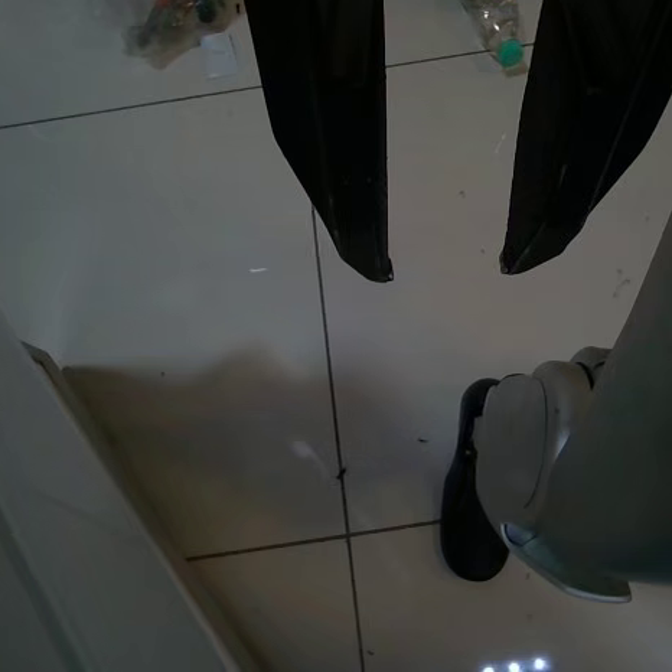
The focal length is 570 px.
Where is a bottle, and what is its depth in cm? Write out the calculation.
Position in the image: (492, 16)
Edge pixels: (476, 32), (518, 11)
Apparent size = sqrt((518 - 476)^2 + (32 - 11)^2) = 47 px
Actual size: about 5.7 cm
Distance = focal length * actual size / apparent size = 570 * 5.7 / 47 = 69.1 cm
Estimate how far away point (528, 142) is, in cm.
9.2
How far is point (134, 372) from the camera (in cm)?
61.8
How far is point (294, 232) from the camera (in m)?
0.658
